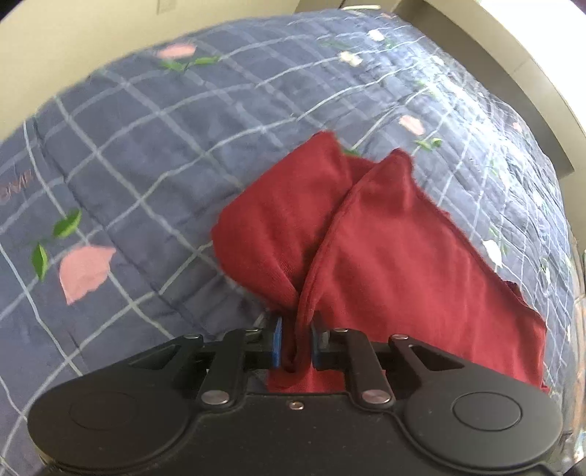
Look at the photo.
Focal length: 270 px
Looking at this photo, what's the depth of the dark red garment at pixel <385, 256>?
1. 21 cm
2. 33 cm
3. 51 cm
1
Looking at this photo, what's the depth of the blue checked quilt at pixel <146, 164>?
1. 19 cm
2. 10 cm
1
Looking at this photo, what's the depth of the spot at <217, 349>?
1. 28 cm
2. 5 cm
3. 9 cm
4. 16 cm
3
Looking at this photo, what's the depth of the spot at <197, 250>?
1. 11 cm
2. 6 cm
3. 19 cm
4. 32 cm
3
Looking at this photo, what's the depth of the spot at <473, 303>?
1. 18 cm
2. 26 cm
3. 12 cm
2
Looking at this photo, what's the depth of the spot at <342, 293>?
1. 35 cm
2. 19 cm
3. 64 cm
2
